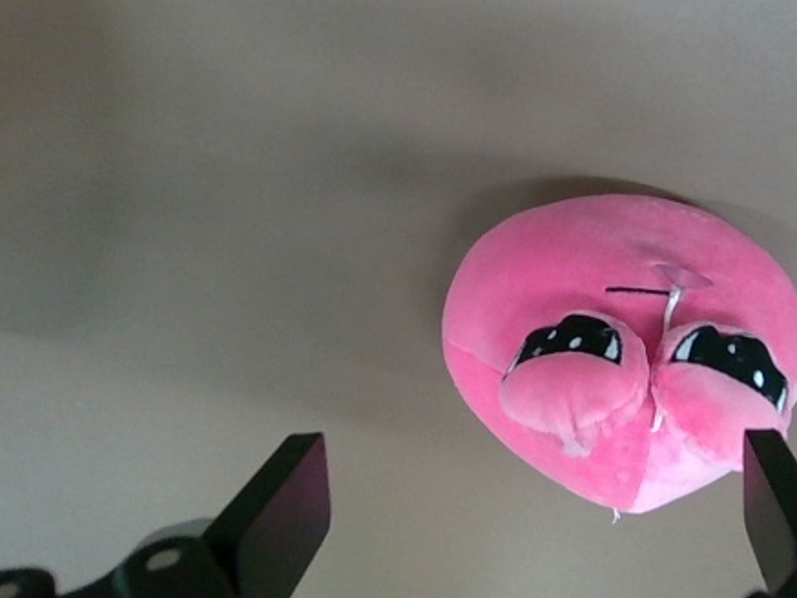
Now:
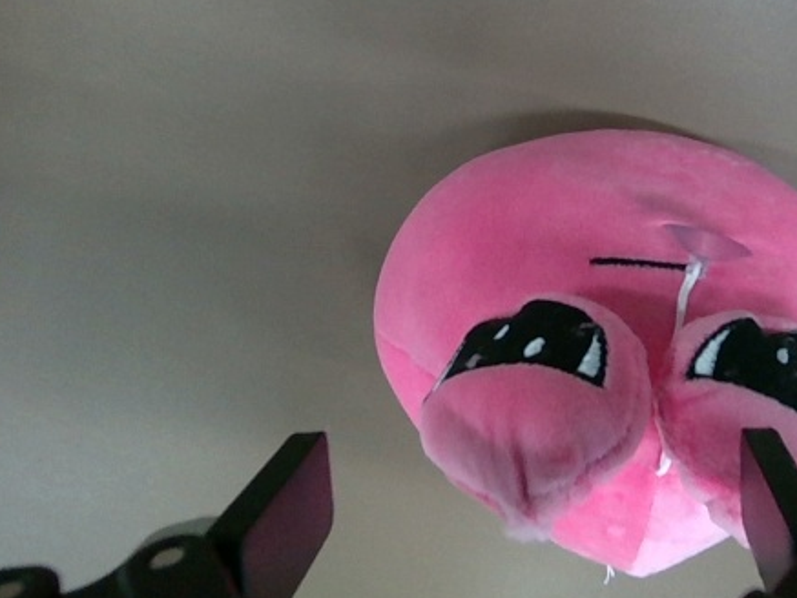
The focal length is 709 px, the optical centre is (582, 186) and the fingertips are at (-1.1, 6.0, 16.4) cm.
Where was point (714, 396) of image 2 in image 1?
[688, 372]
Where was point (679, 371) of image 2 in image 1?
[666, 358]
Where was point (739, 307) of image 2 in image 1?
[705, 319]
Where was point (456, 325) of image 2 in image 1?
[513, 333]
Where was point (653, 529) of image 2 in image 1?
[649, 472]
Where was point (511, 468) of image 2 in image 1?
[567, 413]
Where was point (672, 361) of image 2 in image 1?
[661, 352]
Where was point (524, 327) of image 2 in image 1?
[566, 331]
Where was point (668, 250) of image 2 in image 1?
[658, 282]
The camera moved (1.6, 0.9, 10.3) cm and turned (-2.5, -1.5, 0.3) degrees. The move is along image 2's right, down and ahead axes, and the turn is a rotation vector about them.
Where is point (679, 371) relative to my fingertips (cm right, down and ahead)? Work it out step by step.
In image 1: (666, 358)
Lens distortion: small
Corrected for the turn = (666, 358) rotated by (2.5, 1.5, -0.3) degrees = (685, 326)
Shift in y = 326 − 371 = -45 px
Pixels from centre = 326 − 186 = 140 px
Depth = (focal length × move down − pixels from centre × move ahead) / shift = (709 × 0.9 − 140 × 10.3) / (-45) = (638.1 − 1442) / (-45) = -803.9 / (-45) = 17.9 cm
Right of the camera = (x − centre x) × depth / focal length = (679 − 582) × 17.9 / 709 = 2.4 cm
Down from the camera = (y − centre y) × depth / focal length = (371 − 186) × 17.9 / 709 = 4.7 cm
Offset = (right, down, depth) − fingertips = (2.4, 4.7, 17.9) − (-1.1, 6.0, 16.4) = (3.5, -1.3, 1.5) cm
Would closing now pinch that exact spot? no
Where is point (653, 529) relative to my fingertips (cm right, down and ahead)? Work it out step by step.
In image 1: (649, 472)
Lens distortion: small
Corrected for the turn = (649, 472) rotated by (2.5, 1.5, -0.3) degrees = (668, 437)
Shift in y = 437 − 529 = -92 px
Pixels from centre = 437 − 186 = 251 px
Depth = (focal length × move down − pixels from centre × move ahead) / shift = (709 × 0.9 − 251 × 10.3) / (-92) = (638.1 − 2585.3) / (-92) = -1947.2 / (-92) = 21.2 cm
Right of the camera = (x − centre x) × depth / focal length = (653 − 582) × 21.2 / 709 = 2.1 cm
Down from the camera = (y − centre y) × depth / focal length = (529 − 186) × 21.2 / 709 = 10.3 cm
Offset = (right, down, depth) − fingertips = (2.1, 10.3, 21.2) − (-1.1, 6.0, 16.4) = (3.2, 4.3, 4.8) cm
Would closing now pinch that exact spot? no
